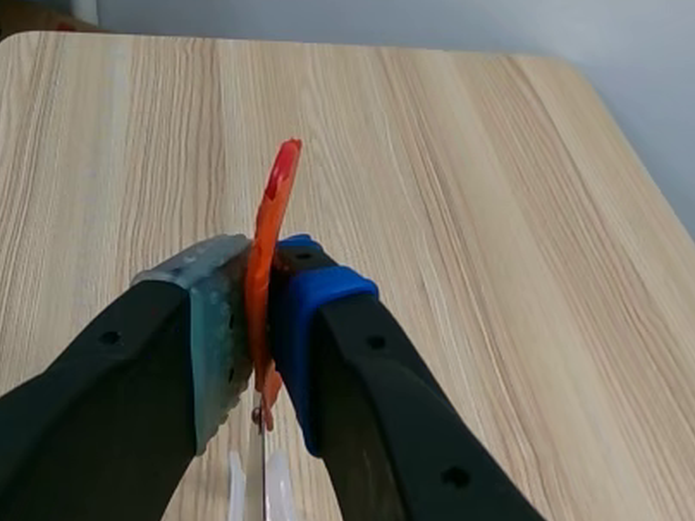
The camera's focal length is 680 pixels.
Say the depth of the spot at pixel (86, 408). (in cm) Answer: About 7.4 cm from the camera.
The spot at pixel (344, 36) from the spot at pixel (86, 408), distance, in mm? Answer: Estimated: 809 mm.
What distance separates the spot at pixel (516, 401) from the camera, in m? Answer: That's 0.452 m.
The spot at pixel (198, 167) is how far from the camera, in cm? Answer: The depth is 54.3 cm.
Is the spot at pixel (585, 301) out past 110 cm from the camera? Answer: No.
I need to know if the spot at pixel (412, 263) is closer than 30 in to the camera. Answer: Yes.
